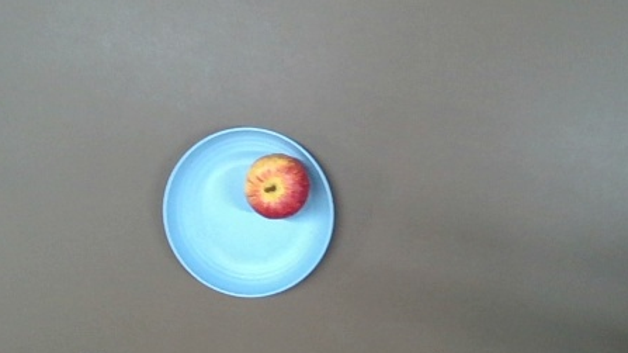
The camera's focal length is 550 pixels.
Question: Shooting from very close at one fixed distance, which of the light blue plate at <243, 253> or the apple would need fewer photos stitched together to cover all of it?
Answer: the apple

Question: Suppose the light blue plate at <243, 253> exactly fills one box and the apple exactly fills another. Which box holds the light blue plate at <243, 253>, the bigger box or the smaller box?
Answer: the bigger box

